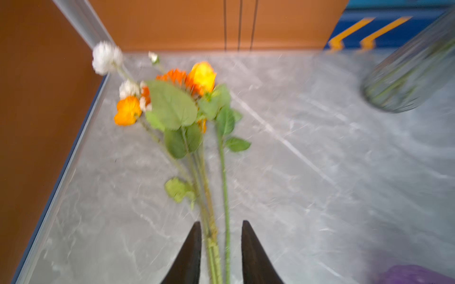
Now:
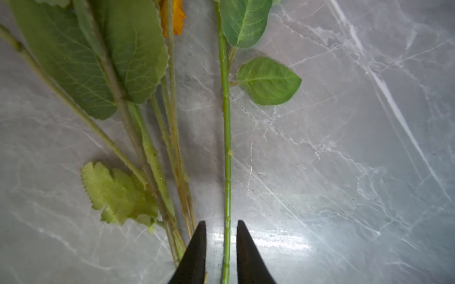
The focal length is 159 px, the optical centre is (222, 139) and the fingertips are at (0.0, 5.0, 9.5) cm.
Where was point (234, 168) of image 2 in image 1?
[228, 179]
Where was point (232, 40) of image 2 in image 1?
[222, 132]
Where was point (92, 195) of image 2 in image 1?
[169, 192]
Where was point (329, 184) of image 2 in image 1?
[273, 185]
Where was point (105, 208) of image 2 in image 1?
[174, 195]
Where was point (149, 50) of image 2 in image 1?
[197, 137]
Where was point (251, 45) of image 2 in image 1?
[229, 133]
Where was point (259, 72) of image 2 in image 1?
[233, 141]
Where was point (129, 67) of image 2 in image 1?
[191, 141]
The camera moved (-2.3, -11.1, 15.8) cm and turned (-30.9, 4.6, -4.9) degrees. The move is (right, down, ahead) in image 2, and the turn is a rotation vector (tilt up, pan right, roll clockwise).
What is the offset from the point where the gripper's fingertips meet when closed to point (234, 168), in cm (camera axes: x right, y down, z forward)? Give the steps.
Match in image 1: (228, 179)
Lens distortion: small
With the camera's turn undone = (228, 179) rotated by (30.9, -4.6, 4.9) degrees = (215, 91)
Shift in y = 91 - 168 = -77 px
Pixels from centre = 91 - 139 = -48 px
Depth = (focal length * move down - pixels from centre * move ahead) / shift = (159 * (-11.1) - (-48) * 15.8) / (-77) = (-1764.9 - (-758.4)) / (-77) = -1006.5 / (-77) = 13.1 cm
Right of the camera: about 0.9 cm
Down from the camera: about 2.2 cm
Offset = (right, down, depth) - fingertips = (0.9, 2.2, 13.1) - (0.0, 5.0, 9.5) = (0.9, -2.8, 3.6) cm
Between the fingers? no
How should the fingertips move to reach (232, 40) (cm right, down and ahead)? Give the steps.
Match in image 1: (222, 132)
Lens distortion: small, but non-square pixels can throw off triangulation
Depth: about 10.7 cm
Right of the camera: about 0.6 cm
Down from the camera: about -6.3 cm
Offset = (right, down, depth) - fingertips = (0.6, -6.3, 10.7) - (0.0, 5.0, 9.5) = (0.6, -11.3, 1.2) cm
Between the fingers? no
